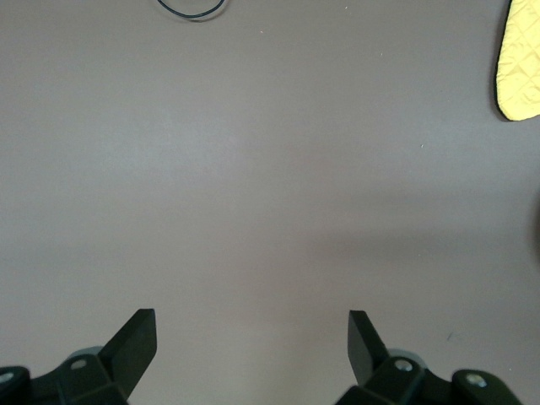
Calculate the distance from the spot at (444, 42) to the spot at (462, 197).
[A] 28 cm [B] 15 cm
A
Depth estimate for the spot at (115, 261), please.
[A] 38 cm [B] 108 cm [C] 64 cm
C
please estimate depth for the spot at (444, 42)
[A] 15 cm [B] 37 cm [C] 58 cm [D] 23 cm
C
